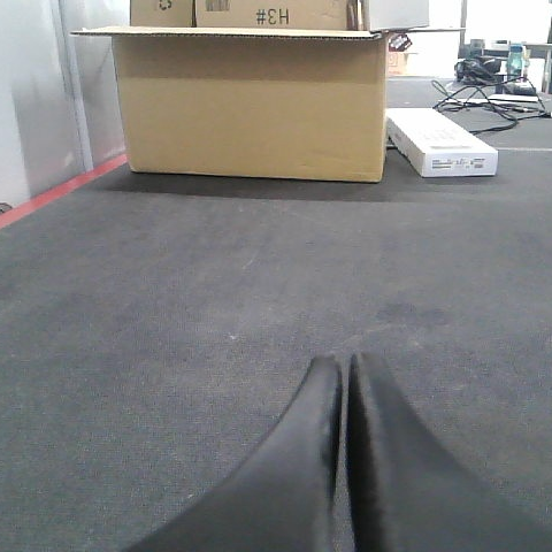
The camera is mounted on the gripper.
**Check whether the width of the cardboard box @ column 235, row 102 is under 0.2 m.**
no

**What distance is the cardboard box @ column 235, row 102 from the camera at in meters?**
I'd estimate 0.959 m.

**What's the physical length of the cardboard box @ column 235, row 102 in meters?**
0.450 m.

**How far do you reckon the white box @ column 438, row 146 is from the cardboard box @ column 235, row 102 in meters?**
Close to 0.379 m.

